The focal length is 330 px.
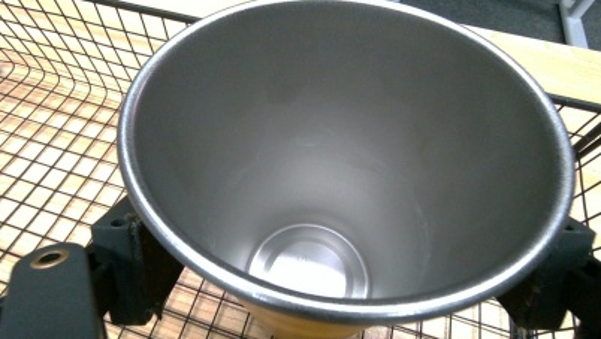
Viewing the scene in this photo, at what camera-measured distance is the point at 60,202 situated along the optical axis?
0.178m

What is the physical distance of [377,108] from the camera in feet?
0.324

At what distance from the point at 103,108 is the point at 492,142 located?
229mm

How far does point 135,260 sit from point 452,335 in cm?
14.5

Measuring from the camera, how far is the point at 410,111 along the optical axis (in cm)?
9.4

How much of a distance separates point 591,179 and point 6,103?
0.382m

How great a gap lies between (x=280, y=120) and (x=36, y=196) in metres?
0.166

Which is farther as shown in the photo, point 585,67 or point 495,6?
point 495,6

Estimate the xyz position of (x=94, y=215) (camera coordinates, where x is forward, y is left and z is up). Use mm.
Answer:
(174, 112, -25)

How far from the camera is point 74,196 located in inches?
7.11

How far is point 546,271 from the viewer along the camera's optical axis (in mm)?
67

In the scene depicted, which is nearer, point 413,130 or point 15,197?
point 413,130

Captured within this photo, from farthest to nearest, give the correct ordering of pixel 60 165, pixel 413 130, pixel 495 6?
pixel 495 6, pixel 60 165, pixel 413 130

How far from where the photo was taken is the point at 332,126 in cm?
10.7

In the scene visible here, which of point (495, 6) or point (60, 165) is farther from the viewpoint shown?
point (495, 6)

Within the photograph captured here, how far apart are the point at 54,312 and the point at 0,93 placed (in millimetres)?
250

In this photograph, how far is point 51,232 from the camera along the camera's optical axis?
16.9 centimetres

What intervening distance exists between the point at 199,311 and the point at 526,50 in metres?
0.306

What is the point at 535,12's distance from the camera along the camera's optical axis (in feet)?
4.709

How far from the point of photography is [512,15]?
142.1 cm

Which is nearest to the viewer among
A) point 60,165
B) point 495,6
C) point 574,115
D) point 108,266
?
point 108,266

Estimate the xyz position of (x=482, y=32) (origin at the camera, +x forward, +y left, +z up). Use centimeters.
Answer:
(27.7, -15.4, 11.7)

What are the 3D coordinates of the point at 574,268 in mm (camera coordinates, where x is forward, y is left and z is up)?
(67, -56, -20)
